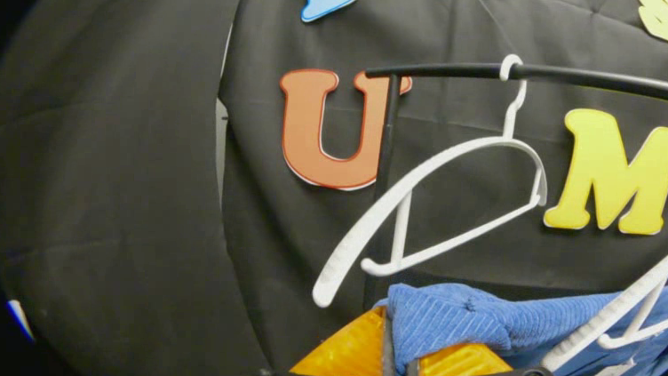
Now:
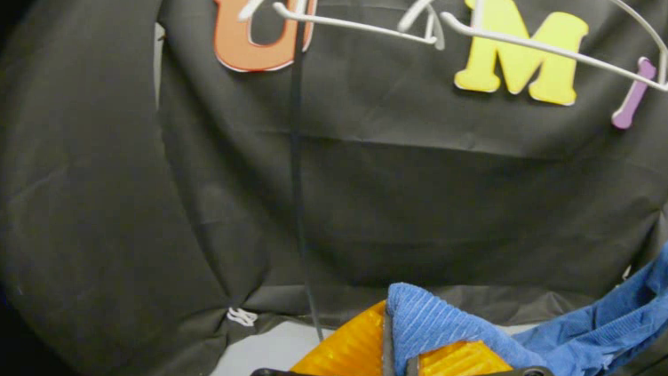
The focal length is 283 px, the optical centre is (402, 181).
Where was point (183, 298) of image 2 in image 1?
[224, 365]
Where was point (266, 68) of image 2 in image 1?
[341, 187]
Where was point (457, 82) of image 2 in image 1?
[546, 220]
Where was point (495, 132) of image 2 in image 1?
[576, 268]
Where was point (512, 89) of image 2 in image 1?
[602, 224]
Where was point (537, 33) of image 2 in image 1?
[636, 157]
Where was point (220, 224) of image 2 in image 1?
[276, 313]
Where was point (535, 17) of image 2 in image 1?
[635, 135]
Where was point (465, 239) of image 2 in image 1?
hidden
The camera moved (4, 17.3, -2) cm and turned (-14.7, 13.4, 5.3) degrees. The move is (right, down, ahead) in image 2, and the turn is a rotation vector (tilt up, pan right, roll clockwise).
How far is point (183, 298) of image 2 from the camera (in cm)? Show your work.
Same point in image 1: (224, 365)
Lens distortion: too large to triangulate
Depth by eye: about 68.4 cm
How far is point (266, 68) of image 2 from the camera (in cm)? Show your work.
Same point in image 1: (341, 187)
Lens distortion: too large to triangulate
Depth by eye: about 54.0 cm
